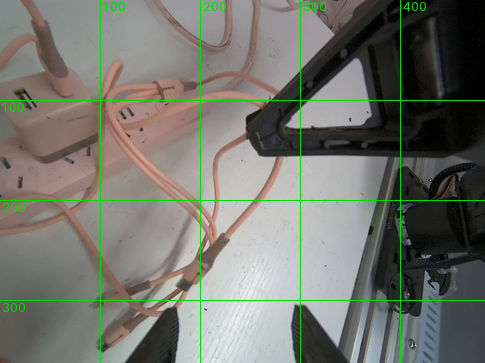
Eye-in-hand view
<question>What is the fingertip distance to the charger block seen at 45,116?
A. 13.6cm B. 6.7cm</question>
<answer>A</answer>
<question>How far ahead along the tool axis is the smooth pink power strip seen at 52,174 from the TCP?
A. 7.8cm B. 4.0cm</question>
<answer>A</answer>
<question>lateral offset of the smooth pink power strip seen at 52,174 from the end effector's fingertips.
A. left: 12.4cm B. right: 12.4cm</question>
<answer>A</answer>
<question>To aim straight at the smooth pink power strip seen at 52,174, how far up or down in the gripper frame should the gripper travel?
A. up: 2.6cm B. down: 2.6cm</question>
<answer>A</answer>
